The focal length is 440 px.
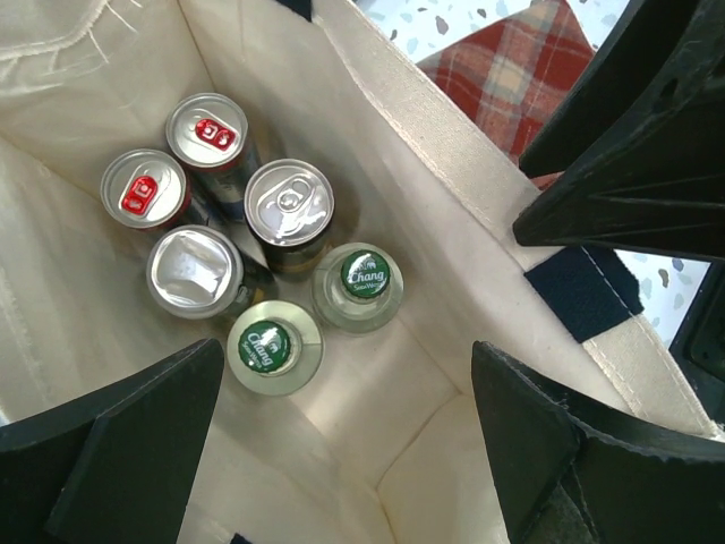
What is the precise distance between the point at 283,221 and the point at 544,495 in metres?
0.211

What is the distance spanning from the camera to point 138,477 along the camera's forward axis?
94 millimetres

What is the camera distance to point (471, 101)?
41.2 centimetres

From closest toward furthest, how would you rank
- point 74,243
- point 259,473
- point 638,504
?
point 638,504 → point 259,473 → point 74,243

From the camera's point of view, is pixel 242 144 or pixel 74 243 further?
pixel 242 144

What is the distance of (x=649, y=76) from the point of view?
0.166 m

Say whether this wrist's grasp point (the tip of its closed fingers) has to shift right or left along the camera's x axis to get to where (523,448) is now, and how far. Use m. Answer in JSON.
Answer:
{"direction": "right", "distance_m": 0.043}

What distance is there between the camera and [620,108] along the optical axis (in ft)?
0.580

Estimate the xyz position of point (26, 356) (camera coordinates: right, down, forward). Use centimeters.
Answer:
(-12.7, 3.0, 16.1)

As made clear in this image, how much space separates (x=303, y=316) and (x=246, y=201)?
81 millimetres

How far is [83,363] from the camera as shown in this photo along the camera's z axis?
19.3cm

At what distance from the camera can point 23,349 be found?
0.162 meters

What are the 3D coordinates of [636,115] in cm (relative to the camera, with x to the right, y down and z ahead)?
(7.8, -4.7, 12.9)

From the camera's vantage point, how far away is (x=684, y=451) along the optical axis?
61 millimetres

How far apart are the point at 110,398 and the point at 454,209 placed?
154 mm

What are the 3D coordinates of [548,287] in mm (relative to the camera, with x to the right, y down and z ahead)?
(74, 5, 182)

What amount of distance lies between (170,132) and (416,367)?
27.0cm

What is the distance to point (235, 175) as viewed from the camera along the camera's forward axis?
30.2 centimetres

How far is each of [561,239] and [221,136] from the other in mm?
218

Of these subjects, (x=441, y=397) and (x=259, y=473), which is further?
(x=441, y=397)

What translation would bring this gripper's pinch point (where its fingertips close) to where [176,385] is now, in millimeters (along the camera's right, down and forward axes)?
(-41, 4, -36)

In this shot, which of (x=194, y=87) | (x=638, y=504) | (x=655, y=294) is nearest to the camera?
(x=638, y=504)

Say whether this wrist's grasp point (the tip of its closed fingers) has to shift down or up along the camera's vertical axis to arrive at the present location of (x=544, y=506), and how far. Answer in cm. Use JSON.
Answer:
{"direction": "down", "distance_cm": 2.2}

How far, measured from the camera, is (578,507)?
0.075 m

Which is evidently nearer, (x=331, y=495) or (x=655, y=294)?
(x=331, y=495)

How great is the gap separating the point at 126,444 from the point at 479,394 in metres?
0.097

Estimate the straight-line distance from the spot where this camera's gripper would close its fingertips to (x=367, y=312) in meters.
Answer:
0.125
